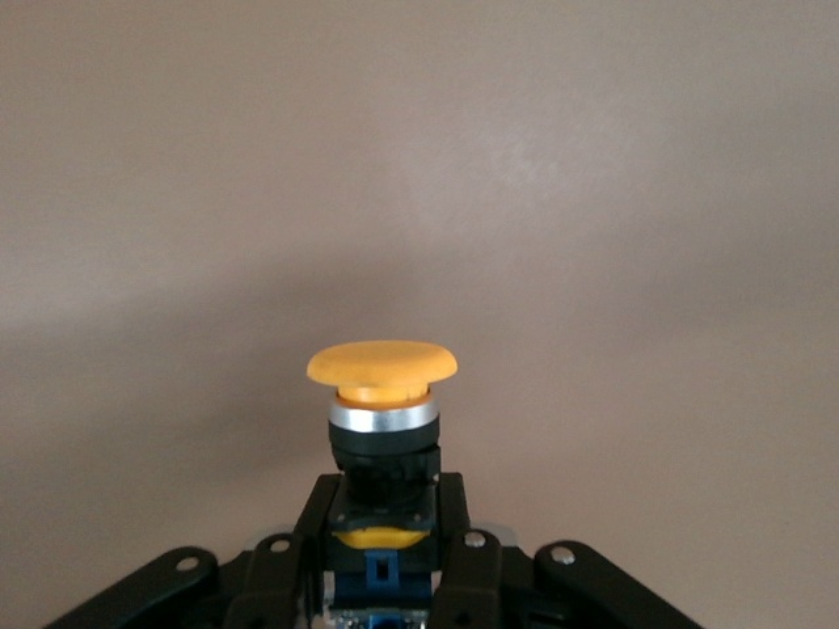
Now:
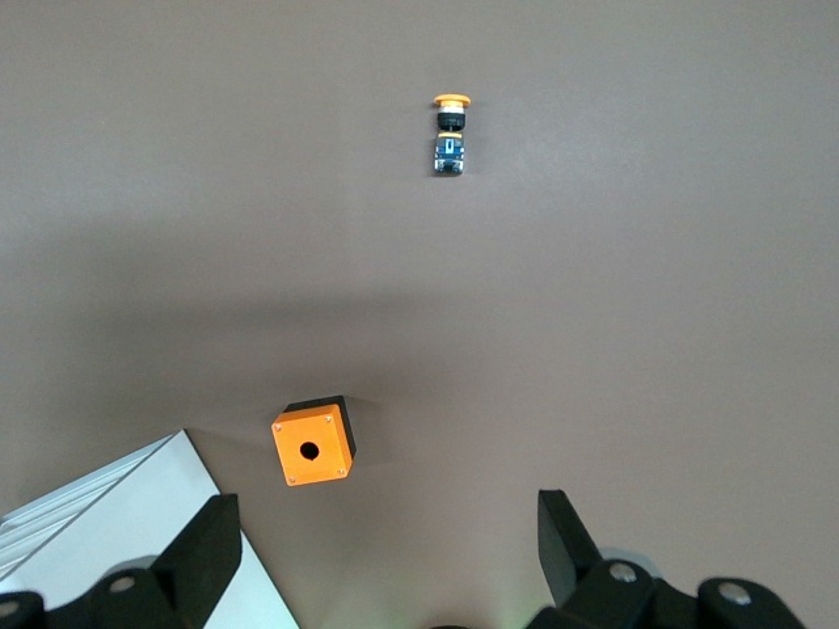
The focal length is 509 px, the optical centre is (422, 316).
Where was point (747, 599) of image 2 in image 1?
on the gripper
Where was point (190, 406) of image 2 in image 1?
out of view
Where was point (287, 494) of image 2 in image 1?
out of view
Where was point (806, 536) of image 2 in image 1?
out of view
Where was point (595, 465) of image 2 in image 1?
out of view
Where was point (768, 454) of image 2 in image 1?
out of view
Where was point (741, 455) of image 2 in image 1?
out of view
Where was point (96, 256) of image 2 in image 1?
[48, 529]
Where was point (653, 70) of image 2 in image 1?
out of view
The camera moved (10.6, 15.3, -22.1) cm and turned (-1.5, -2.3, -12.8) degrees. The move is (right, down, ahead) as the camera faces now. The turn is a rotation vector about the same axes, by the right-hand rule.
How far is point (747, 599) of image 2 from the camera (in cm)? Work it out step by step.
Same point in image 1: it moves with the camera, so can't triangulate
Depth by eye ≈ 9.3 cm
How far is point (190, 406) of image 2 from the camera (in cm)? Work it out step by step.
Same point in image 1: out of view, so can't triangulate
Depth by eye ≈ 62.7 cm
